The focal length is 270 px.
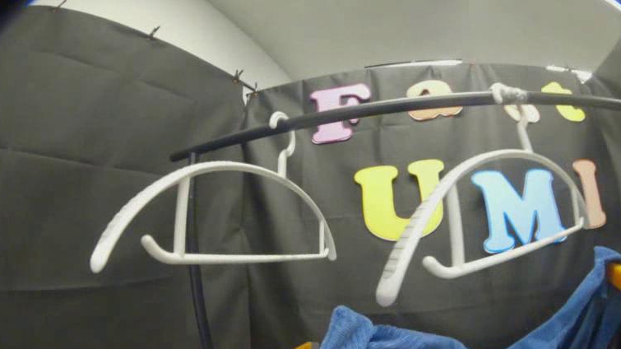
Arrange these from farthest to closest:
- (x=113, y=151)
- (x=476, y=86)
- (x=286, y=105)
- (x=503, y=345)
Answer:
(x=286, y=105)
(x=476, y=86)
(x=113, y=151)
(x=503, y=345)

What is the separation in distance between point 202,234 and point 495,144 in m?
1.159

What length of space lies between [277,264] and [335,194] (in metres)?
0.362

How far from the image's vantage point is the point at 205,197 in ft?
3.187

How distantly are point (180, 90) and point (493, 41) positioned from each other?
2.825 meters

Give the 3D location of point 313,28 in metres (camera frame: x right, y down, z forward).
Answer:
(0.021, -1.717, 2.327)

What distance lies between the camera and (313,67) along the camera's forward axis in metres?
2.964

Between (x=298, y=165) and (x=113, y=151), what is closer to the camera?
(x=113, y=151)

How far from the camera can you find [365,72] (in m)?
1.245

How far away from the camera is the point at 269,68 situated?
103.36 inches

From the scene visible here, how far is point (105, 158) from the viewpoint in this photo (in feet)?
2.259

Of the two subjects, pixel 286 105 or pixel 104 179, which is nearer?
pixel 104 179

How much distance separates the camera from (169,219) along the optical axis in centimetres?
82.5

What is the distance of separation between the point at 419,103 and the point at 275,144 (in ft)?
3.141

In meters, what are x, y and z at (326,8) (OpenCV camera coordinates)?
(0.130, -1.813, 2.043)

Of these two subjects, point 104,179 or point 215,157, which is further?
point 215,157

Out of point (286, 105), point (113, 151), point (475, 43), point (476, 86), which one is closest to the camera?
point (113, 151)

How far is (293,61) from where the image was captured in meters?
2.875

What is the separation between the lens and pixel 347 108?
0.313 m

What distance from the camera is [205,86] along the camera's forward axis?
120.9 centimetres

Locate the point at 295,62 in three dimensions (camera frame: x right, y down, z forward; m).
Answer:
(-0.182, -1.527, 2.907)

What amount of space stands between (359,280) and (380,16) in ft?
8.462

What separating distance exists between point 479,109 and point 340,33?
2.037 metres
